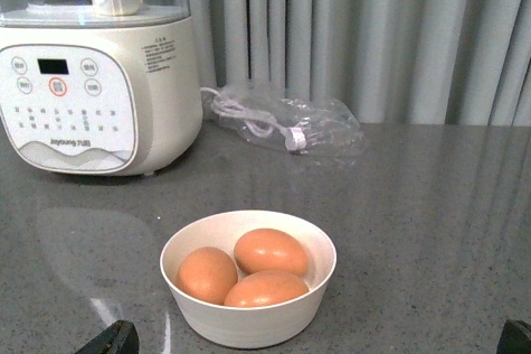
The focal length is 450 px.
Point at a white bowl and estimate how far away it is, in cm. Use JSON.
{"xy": [231, 327], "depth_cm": 26.7}
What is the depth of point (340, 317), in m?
0.316
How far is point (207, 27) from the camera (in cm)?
65.0
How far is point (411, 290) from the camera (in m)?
0.343
